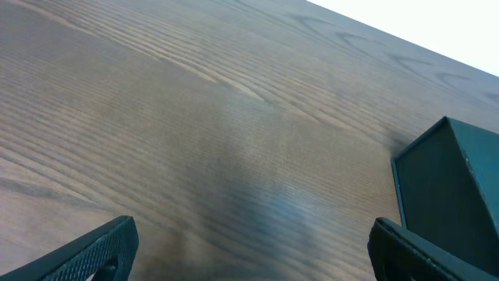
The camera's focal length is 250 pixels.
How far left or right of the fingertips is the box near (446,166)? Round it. right by 0.18 m
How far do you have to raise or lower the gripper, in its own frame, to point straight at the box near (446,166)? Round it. down by 0.05 m
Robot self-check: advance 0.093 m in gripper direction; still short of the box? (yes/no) yes
